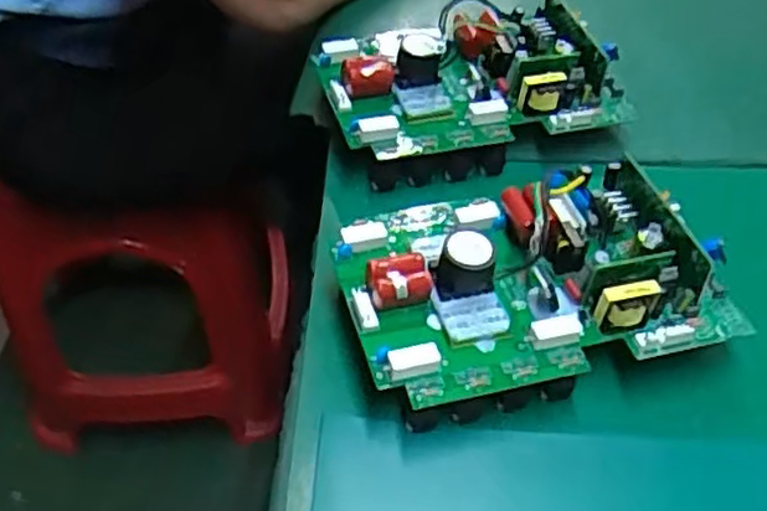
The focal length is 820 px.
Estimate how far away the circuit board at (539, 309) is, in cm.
40.2
